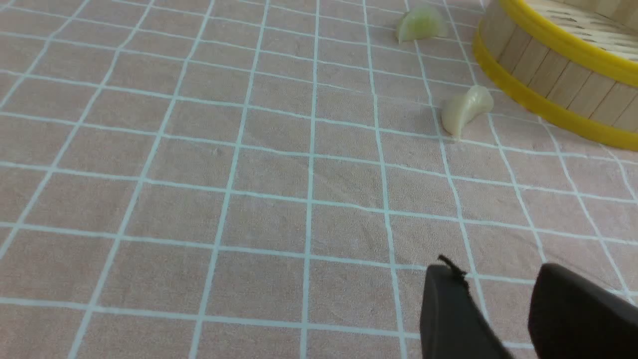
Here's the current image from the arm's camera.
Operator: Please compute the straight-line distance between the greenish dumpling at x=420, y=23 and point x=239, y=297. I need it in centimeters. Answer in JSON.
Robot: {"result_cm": 32.2}
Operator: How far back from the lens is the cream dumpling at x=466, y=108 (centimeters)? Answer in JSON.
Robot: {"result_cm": 35.1}
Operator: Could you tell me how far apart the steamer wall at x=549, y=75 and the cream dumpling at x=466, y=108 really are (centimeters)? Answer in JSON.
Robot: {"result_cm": 6.9}
